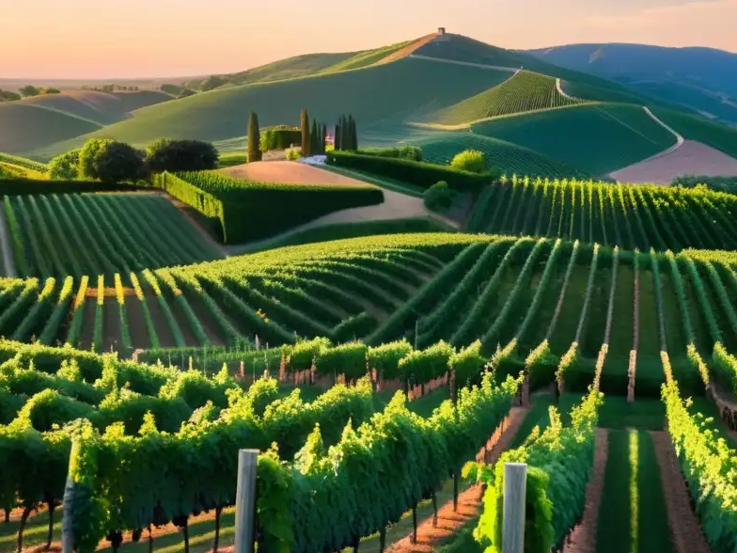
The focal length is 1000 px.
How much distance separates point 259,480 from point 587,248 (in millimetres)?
49742

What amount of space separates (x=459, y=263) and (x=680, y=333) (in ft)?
47.3

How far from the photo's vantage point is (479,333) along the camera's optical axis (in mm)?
48532

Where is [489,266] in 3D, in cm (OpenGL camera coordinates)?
(703, 57, -5770)

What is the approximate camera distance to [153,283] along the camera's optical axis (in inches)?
2094

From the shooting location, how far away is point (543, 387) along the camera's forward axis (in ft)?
131

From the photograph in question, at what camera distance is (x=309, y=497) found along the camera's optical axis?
1604cm

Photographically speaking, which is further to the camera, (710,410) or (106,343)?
(106,343)

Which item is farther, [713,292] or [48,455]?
[713,292]

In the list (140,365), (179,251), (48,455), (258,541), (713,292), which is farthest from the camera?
(179,251)

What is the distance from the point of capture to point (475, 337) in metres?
48.1

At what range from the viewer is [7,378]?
25.4m

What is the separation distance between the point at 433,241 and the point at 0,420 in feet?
142

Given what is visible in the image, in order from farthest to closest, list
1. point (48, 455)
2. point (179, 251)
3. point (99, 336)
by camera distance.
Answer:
point (179, 251) > point (99, 336) > point (48, 455)

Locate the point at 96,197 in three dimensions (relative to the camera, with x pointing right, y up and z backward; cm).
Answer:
(-2133, 617, -7875)

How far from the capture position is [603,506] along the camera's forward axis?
22768mm

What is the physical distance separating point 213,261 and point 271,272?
9.83 metres

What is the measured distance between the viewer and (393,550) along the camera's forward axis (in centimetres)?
1977

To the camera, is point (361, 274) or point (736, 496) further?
point (361, 274)

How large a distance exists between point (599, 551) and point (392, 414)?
15.8 ft

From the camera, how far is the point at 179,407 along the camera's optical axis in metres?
24.8

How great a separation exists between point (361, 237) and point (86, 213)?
66.5 ft

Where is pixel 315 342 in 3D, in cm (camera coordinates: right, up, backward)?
(-215, -269, -4063)
